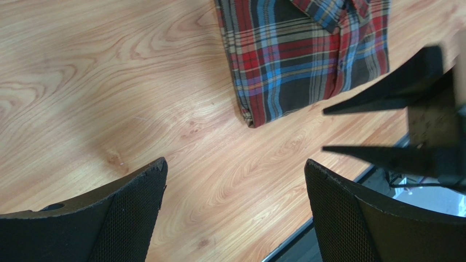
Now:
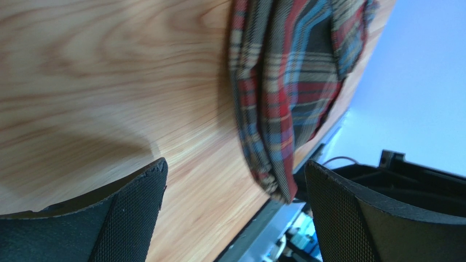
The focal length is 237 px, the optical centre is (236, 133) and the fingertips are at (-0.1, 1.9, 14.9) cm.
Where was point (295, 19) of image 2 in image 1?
[250, 6]
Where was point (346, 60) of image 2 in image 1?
[324, 16]
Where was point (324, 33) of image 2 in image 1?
[288, 5]
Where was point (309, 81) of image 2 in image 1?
[291, 41]
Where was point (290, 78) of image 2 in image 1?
[268, 43]
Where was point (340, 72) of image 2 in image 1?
[324, 27]
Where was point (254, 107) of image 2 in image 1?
[237, 69]
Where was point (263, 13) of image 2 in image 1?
[225, 7]
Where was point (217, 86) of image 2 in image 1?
[227, 59]
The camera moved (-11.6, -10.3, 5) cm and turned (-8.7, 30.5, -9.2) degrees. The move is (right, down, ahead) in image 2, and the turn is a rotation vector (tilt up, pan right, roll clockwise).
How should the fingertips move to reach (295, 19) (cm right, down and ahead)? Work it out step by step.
In image 1: (250, 6)
Lens distortion: small
With the camera's turn undone = (250, 6) rotated by (8.7, -30.5, 9.2) degrees = (139, -68)
Shift in x = 139 - 295 = -156 px
Pixels from centre = 139 - 236 = -97 px
Depth = (focal length * move right - pixels from centre * move ahead) / shift = (237 * (-11.6) - (-97) * 5) / (-156) = (-2749.2 - (-485)) / (-156) = -2264.2 / (-156) = 14.5 cm
Right of the camera = (x - centre x) * depth / focal length = (295 - 236) * 14.5 / 237 = 3.6 cm
Down from the camera = (y - centre y) * depth / focal length = (19 - 133) * 14.5 / 237 = -7.0 cm
From the fingertips = (right, down, depth) - fingertips = (3.6, -7.0, 14.5) - (-0.1, 1.9, 14.9) = (3.7, -8.9, -0.4) cm
Between the fingers? no
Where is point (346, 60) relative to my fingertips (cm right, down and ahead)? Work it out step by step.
In image 1: (324, 16)
Lens distortion: small
With the camera's turn undone = (324, 16) rotated by (8.7, -30.5, 9.2) degrees = (216, -16)
Shift in x = 216 - 346 = -130 px
Pixels from centre = 216 - 236 = -20 px
Depth = (focal length * move right - pixels from centre * move ahead) / shift = (237 * (-11.6) - (-20) * 5) / (-130) = (-2749.2 - (-100)) / (-130) = -2649.2 / (-130) = 20.4 cm
Right of the camera = (x - centre x) * depth / focal length = (346 - 236) * 20.4 / 237 = 9.5 cm
Down from the camera = (y - centre y) * depth / focal length = (60 - 133) * 20.4 / 237 = -6.3 cm
From the fingertips = (right, down, depth) - fingertips = (9.5, -6.3, 20.4) - (-0.1, 1.9, 14.9) = (9.6, -8.2, 5.5) cm
Between the fingers? no
